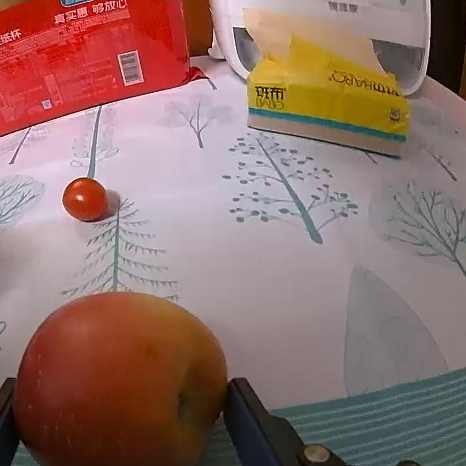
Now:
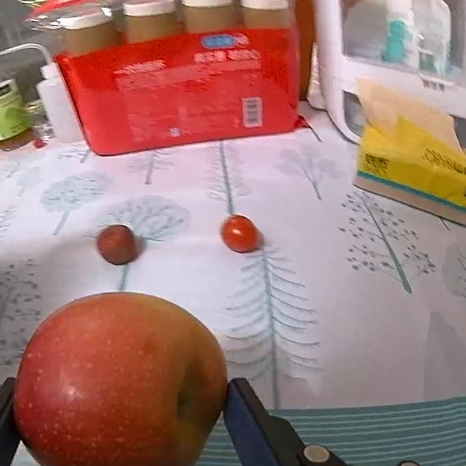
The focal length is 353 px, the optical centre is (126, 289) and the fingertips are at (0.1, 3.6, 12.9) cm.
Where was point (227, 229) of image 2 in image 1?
[69, 196]
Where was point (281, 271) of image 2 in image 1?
[136, 237]
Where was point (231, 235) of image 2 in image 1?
[74, 202]
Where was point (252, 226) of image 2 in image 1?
[101, 188]
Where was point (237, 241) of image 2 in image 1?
[81, 209]
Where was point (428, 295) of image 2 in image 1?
[348, 244]
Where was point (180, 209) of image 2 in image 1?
[36, 184]
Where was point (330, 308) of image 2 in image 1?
[203, 274]
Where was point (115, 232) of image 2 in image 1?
out of view
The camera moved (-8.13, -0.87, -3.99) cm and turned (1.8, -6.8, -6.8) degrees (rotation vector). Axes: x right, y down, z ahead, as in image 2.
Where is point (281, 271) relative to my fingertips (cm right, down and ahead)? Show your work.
Match in image 1: (136, 237)
Lens distortion: too large to triangulate
Estimated depth ≈ 24.5 cm
Right of the camera ≈ 11.5 cm
Down from the camera ≈ -1.4 cm
Offset = (right, down, depth) - fingertips = (11.5, -1.4, 24.5) - (0.1, 3.6, 12.9) = (11.4, -5.0, 11.6) cm
Between the fingers? no
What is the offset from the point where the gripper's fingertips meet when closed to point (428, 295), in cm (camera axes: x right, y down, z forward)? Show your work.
Match in image 1: (348, 244)
Lens distortion: too large to triangulate
Estimated depth ≈ 19.2 cm
Right of the camera ≈ 22.6 cm
Down from the camera ≈ 0.4 cm
Offset = (right, down, depth) - fingertips = (22.6, 0.4, 19.2) - (0.1, 3.6, 12.9) = (22.5, -3.2, 6.3) cm
Between the fingers? no
